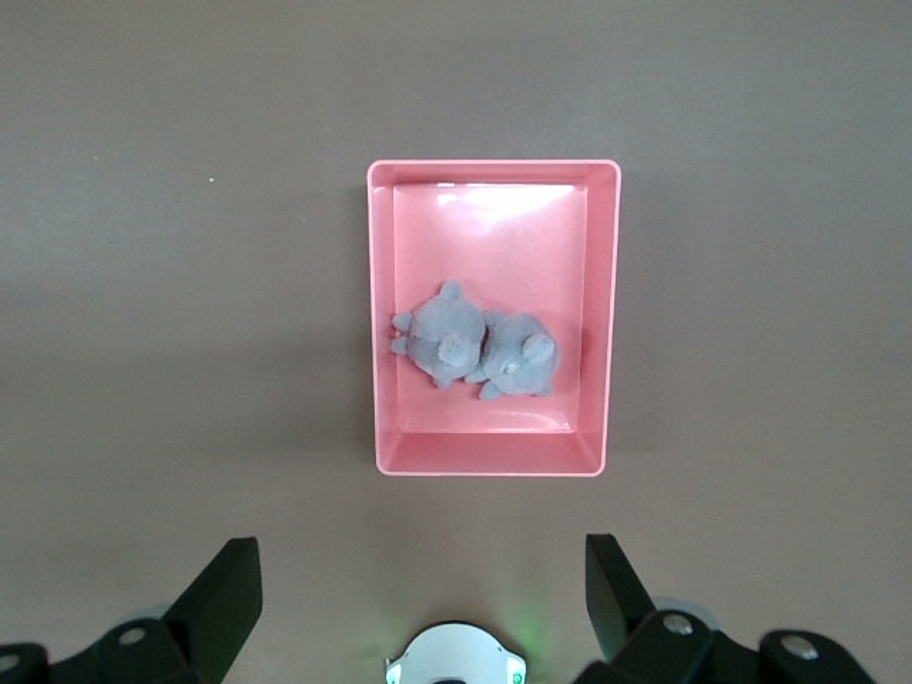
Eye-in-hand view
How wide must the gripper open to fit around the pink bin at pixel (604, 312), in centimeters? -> 24.8 cm
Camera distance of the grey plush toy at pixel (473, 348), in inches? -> 23.1 in
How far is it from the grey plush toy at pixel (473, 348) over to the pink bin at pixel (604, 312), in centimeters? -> 14.1 cm
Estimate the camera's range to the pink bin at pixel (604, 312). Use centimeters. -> 56.8 cm
